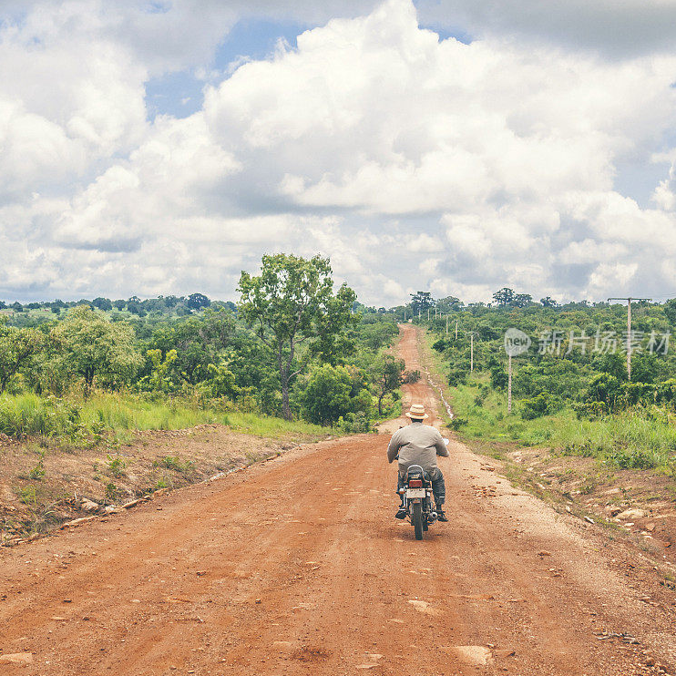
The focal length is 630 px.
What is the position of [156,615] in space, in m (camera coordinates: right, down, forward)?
(-1.61, 2.47, 5.55)

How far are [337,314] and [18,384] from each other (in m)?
21.5

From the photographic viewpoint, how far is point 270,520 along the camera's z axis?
9973mm

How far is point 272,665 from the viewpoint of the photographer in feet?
15.1

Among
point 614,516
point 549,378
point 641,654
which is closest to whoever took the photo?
point 641,654

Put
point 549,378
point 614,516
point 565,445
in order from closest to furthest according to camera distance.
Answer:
point 614,516
point 565,445
point 549,378

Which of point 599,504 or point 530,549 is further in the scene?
point 599,504

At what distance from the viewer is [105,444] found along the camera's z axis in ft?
46.3

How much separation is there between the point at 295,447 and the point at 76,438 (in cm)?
1144

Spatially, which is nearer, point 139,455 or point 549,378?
point 139,455

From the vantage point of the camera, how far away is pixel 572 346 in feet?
211

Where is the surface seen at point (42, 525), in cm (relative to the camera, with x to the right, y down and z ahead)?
(-440, 279, 933)

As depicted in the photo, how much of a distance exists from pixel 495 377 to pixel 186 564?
5765 centimetres

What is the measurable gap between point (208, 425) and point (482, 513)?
43.3ft

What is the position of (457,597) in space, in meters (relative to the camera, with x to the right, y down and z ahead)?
(1.22, 2.63, 6.33)

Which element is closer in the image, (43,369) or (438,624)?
(438,624)

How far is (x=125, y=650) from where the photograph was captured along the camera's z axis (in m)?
4.81

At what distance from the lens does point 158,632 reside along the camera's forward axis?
515 centimetres

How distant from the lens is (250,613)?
18.6ft

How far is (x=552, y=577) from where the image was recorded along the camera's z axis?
23.5 feet

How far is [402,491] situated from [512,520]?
2439 millimetres

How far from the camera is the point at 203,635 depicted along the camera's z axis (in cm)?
512

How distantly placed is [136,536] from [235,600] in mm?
3339
